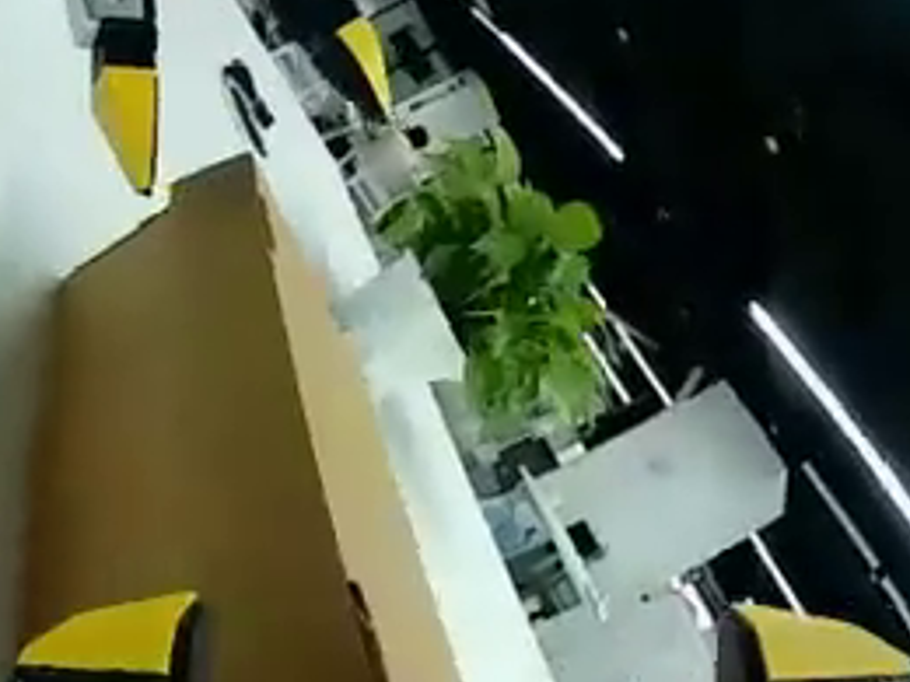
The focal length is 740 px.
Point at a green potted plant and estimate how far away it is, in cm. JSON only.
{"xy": [502, 253], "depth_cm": 79.4}
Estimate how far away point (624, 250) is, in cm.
486.6
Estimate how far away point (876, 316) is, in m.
3.097
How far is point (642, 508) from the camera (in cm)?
506.7
